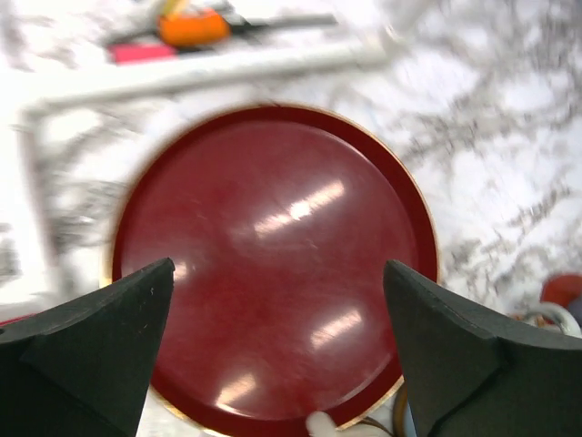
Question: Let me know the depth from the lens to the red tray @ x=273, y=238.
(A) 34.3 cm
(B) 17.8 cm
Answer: (A)

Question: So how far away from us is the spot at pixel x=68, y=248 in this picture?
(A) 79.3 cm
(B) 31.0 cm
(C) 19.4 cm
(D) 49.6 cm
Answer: (B)

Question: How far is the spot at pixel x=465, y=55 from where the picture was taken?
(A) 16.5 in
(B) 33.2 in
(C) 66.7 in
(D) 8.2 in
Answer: (A)

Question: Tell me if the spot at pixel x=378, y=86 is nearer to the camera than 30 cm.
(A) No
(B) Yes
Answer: (A)

